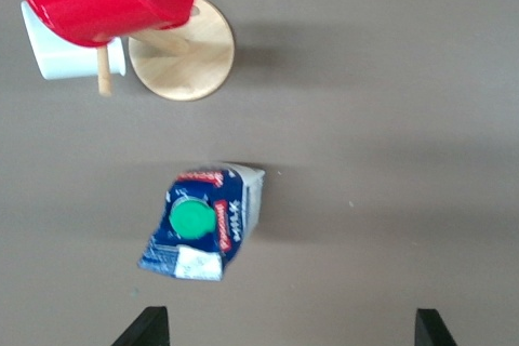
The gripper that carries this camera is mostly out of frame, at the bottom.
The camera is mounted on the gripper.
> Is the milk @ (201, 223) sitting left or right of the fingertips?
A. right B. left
B. left
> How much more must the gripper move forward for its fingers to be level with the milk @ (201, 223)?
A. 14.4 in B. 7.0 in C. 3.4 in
B. 7.0 in
